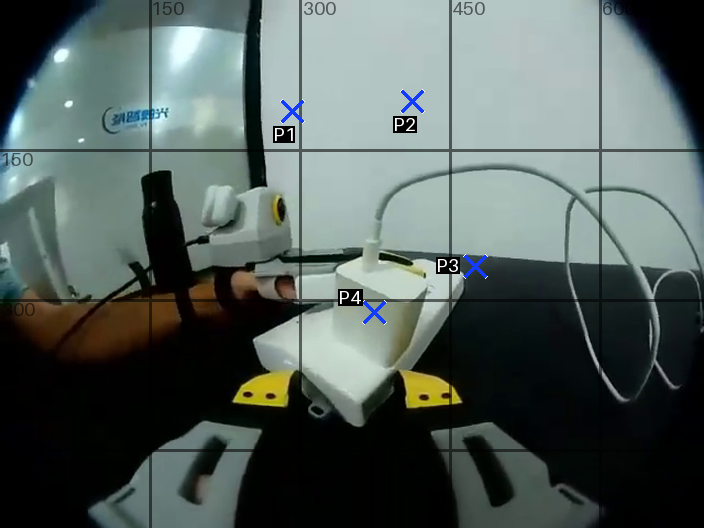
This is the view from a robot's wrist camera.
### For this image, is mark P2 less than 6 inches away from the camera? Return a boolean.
false

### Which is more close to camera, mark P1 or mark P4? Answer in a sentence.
Depth-wise, of mark P1 and mark P4, the nearer is mark P4.

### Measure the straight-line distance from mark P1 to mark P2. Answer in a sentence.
The estimated distance from mark P2 to mark P1 is 15.0 inches.

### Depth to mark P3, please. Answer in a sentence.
Mark P3 has a depth from the camera of 13.4 inches.

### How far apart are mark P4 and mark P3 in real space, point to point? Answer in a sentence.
Measured point to point, mark P4 and mark P3 are 11.7 inches apart.

